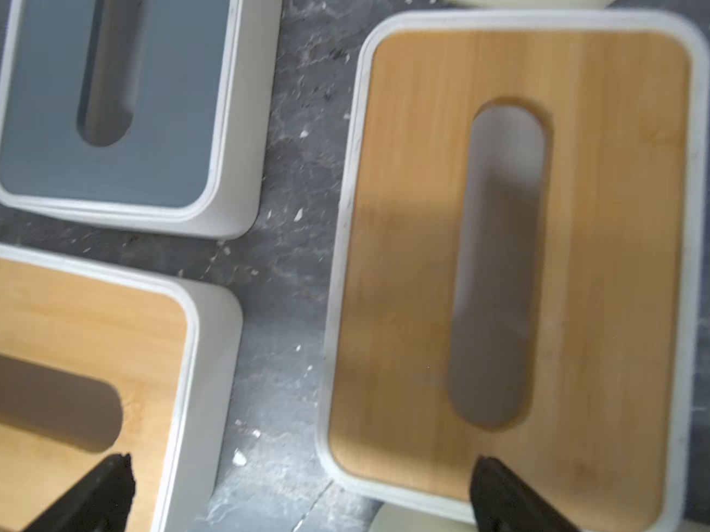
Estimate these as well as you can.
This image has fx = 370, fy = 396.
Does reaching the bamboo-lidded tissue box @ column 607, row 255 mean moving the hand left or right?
right
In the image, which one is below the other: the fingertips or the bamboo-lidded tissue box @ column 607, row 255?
the fingertips
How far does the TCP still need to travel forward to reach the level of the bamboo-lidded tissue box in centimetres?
6.1
